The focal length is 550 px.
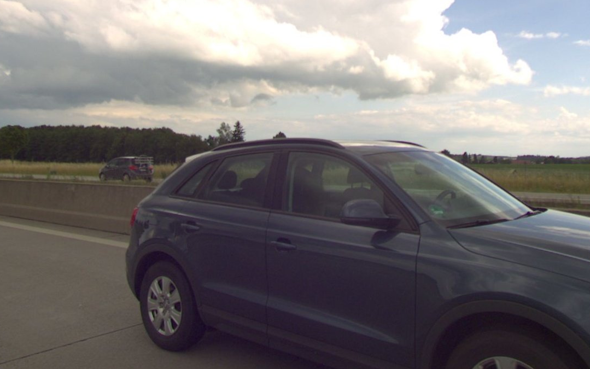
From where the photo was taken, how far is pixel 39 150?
6045 millimetres

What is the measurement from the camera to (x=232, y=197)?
5.49 metres

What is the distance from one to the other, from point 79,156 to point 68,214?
23.6 ft

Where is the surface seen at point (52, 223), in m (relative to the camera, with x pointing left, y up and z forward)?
(5.51, -0.85, 12.08)

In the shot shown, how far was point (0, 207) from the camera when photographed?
14.0 meters

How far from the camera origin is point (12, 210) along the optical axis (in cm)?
1352

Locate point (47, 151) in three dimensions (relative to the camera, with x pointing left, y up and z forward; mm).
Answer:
(2711, 349, 5792)

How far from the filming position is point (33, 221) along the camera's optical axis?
12569mm

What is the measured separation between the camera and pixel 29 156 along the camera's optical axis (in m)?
6.17

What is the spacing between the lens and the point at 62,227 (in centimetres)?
1189

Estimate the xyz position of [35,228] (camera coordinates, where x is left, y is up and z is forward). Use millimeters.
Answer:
(5619, -895, 11511)

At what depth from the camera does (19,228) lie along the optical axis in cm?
1168

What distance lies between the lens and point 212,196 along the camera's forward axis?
17.4ft
